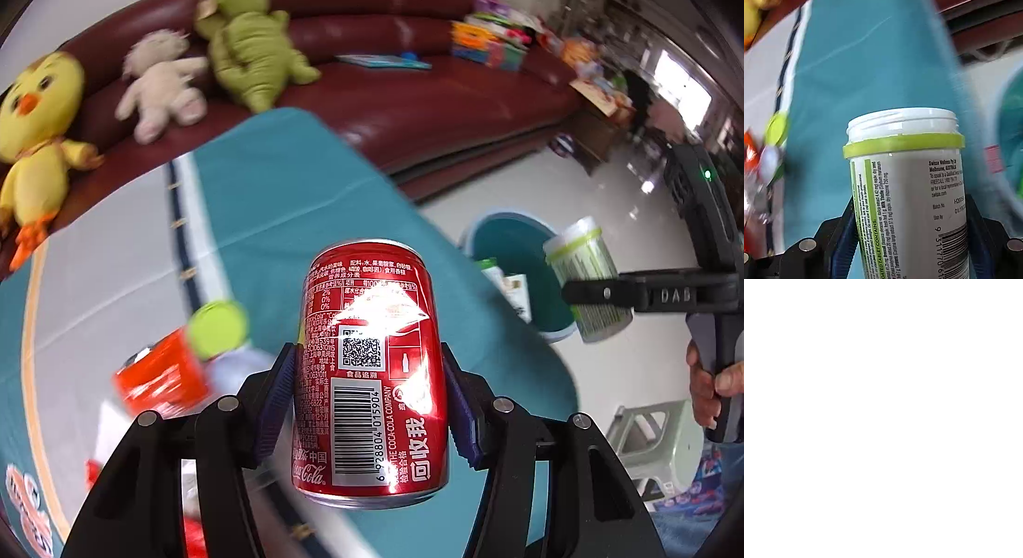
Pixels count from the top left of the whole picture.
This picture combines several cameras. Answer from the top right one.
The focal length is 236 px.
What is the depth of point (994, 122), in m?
0.259
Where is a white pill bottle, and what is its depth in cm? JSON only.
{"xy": [910, 213], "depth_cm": 8.3}
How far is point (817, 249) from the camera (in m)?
0.072
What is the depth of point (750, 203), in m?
0.274
